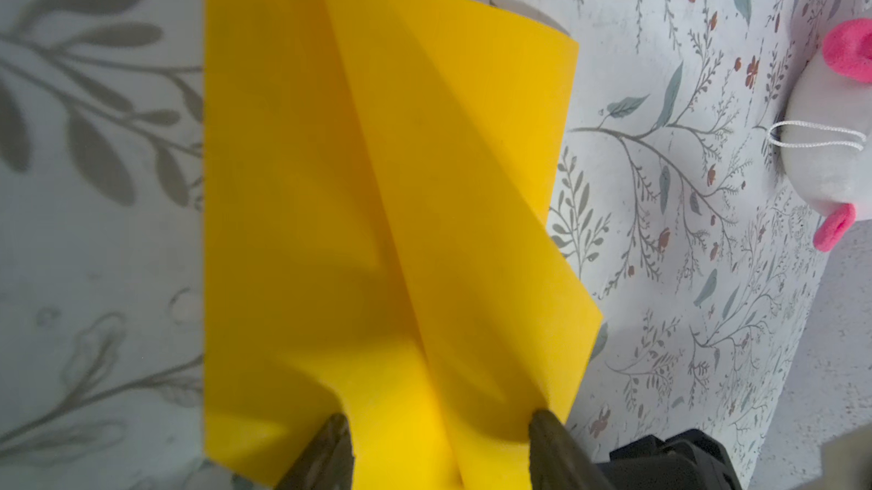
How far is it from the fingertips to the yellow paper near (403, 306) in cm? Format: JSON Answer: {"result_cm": 3}
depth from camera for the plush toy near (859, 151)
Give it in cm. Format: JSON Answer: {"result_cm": 21}
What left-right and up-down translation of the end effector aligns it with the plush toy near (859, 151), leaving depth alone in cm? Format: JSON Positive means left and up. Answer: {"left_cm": -24, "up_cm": 3}
